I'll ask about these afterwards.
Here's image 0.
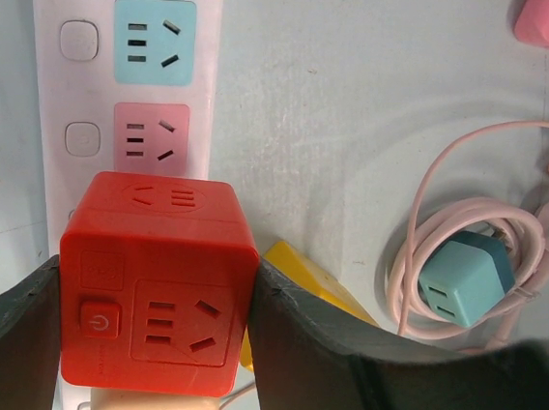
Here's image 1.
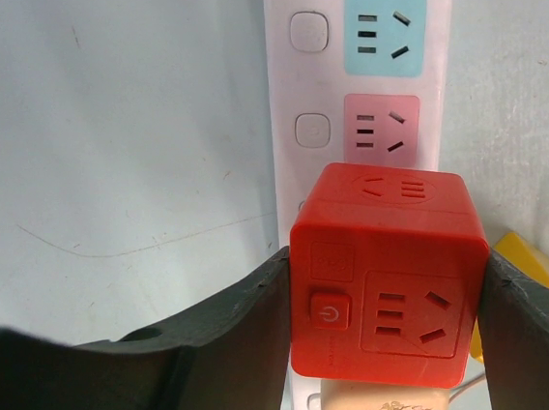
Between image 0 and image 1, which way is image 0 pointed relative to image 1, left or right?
right
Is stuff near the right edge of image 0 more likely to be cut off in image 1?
yes
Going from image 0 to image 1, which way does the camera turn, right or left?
left
